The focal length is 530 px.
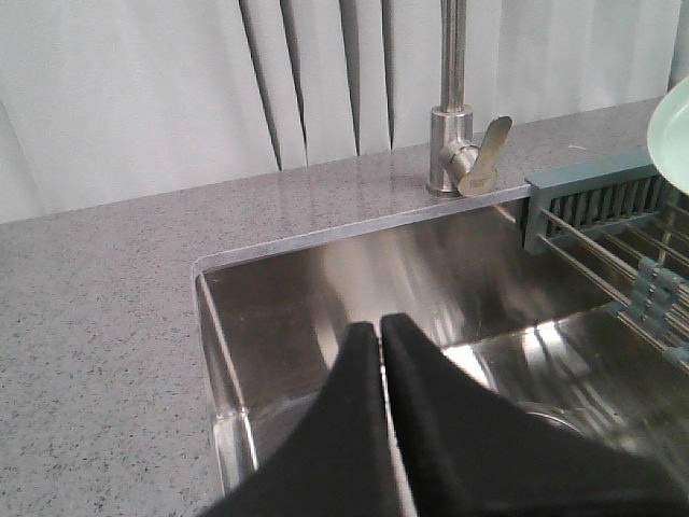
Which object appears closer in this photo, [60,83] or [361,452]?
[361,452]

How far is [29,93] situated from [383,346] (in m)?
0.589

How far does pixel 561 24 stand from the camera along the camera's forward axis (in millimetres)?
690

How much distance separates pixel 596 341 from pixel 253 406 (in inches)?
15.24

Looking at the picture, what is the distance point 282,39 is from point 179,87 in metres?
0.131

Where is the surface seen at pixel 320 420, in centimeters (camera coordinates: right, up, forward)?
(-0.2, -2.7, 7.7)

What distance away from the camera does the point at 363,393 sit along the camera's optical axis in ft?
0.274

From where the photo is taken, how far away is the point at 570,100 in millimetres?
751

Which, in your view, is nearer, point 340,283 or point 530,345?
point 340,283

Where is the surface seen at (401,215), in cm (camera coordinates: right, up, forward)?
(7.1, 1.9, 56.1)

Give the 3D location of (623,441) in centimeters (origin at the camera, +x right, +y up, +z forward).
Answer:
(27.4, -19.6, 50.6)

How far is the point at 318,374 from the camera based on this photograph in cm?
60.0

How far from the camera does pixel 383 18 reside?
629mm

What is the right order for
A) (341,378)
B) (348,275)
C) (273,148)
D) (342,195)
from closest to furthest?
1. (341,378)
2. (348,275)
3. (342,195)
4. (273,148)

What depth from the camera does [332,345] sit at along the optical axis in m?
0.589

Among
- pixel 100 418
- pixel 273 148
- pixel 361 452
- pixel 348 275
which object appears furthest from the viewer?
pixel 273 148

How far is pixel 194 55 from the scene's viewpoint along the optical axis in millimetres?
597

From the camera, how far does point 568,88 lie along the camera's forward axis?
740mm

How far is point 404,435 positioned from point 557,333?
58.5 centimetres

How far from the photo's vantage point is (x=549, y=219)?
1.914ft

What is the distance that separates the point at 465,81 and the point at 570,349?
0.352 metres

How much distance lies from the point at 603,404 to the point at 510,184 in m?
0.244

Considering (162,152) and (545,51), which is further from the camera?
(545,51)
